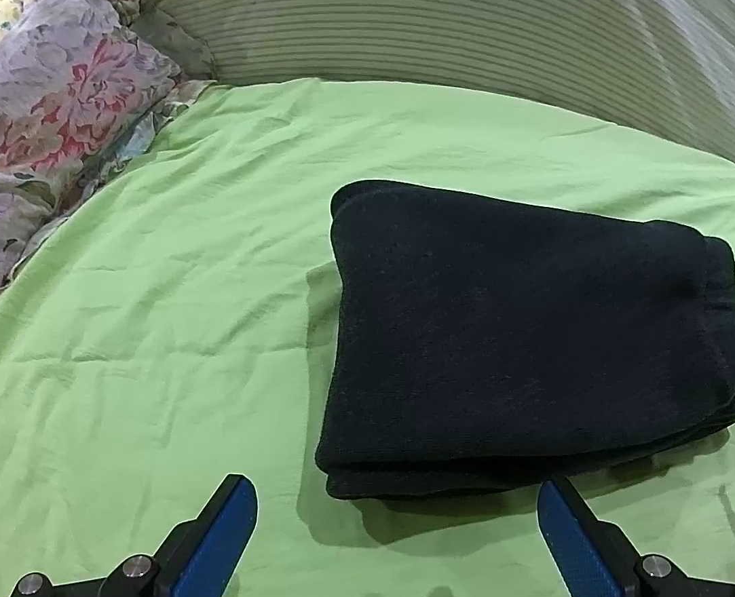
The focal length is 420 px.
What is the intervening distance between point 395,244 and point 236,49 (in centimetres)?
41.9

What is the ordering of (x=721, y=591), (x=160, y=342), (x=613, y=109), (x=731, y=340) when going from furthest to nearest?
(x=613, y=109)
(x=160, y=342)
(x=731, y=340)
(x=721, y=591)

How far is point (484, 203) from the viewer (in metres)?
0.20

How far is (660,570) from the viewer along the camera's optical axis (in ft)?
0.18

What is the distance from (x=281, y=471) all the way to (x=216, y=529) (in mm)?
104

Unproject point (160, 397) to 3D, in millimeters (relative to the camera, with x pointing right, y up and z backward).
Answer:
(-116, -51, -207)

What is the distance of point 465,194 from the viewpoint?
208 mm

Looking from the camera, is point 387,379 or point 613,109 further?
point 613,109

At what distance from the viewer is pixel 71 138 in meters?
0.31

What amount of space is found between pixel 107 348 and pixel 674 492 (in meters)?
0.35

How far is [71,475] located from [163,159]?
31.1cm

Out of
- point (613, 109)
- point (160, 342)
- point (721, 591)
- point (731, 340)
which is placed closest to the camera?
point (721, 591)

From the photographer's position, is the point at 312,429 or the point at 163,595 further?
the point at 312,429

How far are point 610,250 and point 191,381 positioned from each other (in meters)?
0.23

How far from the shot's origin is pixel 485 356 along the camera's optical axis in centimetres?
16.0

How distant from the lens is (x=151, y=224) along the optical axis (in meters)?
0.30

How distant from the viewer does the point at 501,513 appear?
0.542ft

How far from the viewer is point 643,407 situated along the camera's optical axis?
0.15m

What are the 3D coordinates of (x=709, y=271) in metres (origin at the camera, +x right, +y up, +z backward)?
(0.189, 0.024, -0.176)

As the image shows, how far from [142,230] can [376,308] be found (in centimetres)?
22.8

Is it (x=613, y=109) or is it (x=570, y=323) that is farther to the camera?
(x=613, y=109)

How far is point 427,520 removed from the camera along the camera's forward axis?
0.17 metres

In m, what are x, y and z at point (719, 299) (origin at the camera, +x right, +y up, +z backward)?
(0.195, 0.008, -0.173)
